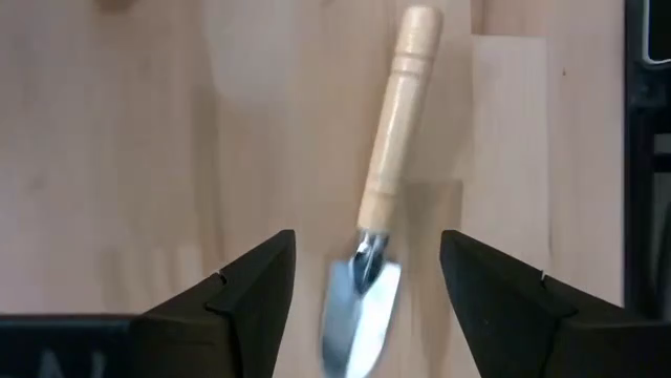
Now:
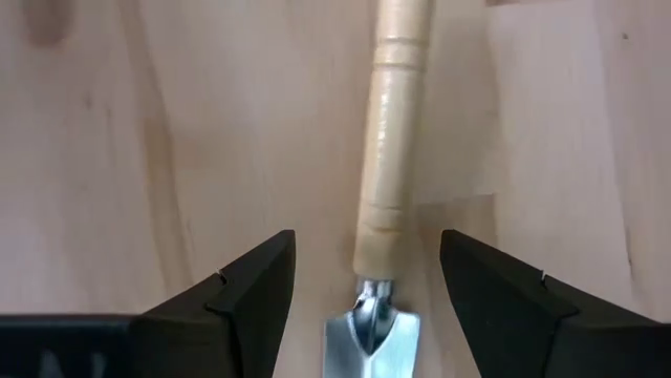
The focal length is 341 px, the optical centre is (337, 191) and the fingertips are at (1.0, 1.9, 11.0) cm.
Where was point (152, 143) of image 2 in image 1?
[201, 110]
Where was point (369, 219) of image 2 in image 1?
[374, 189]
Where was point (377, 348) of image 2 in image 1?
[367, 292]
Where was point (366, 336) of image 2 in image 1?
[360, 281]
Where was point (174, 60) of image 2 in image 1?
[225, 42]
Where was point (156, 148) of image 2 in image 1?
[204, 115]
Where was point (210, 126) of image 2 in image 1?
[251, 101]
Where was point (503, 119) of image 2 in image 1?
[476, 123]
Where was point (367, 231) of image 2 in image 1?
[371, 198]
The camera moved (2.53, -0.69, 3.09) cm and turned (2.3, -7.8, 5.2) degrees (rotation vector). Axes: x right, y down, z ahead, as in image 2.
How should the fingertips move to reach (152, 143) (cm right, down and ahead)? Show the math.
Same point in image 1: (201, 110)
Lens distortion: small
Corrected for the turn = (201, 110) rotated by (-2.3, 7.8, -5.2) degrees = (247, 137)
Shift in x = 247 - 152 = 95 px
Pixels from centre = 247 - 337 = -90 px
Depth = (focal length * move right - pixels from centre * move ahead) / shift = (341 * 2.53 - (-90) * 3.09) / 95 = (862.73 - (-278.1)) / 95 = 1140.83 / 95 = 12.0 cm
Right of the camera = (x - centre x) * depth / focal length = (152 - 337) * 12.0 / 341 = -6.5 cm
Down from the camera = (y - centre y) * depth / focal length = (143 - 191) * 12.0 / 341 = -1.7 cm
From the fingertips = (right, down, depth) - fingertips = (-6.5, -1.7, 12.0) - (1.0, 1.9, 11.0) = (-7.5, -3.6, 1.0) cm
Would closing now pinch that exact spot? no
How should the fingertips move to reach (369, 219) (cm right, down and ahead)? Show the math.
Same point in image 1: (374, 189)
Lens distortion: small
Corrected for the turn = (374, 189) rotated by (-2.3, 7.8, -5.2) degrees = (422, 197)
Shift in x = 422 - 369 = 53 px
Pixels from centre = 422 - 337 = 85 px
Depth = (focal length * move right - pixels from centre * move ahead) / shift = (341 * 2.53 - 85 * 3.09) / 53 = (862.73 - 262.65) / 53 = 600.08 / 53 = 11.3 cm
Right of the camera = (x - centre x) * depth / focal length = (369 - 337) * 11.3 / 341 = 1.1 cm
Down from the camera = (y - centre y) * depth / focal length = (219 - 191) * 11.3 / 341 = 0.9 cm
From the fingertips = (right, down, depth) - fingertips = (1.1, 0.9, 11.3) - (1.0, 1.9, 11.0) = (0.1, -1.0, 0.3) cm
Would closing now pinch that exact spot? maybe
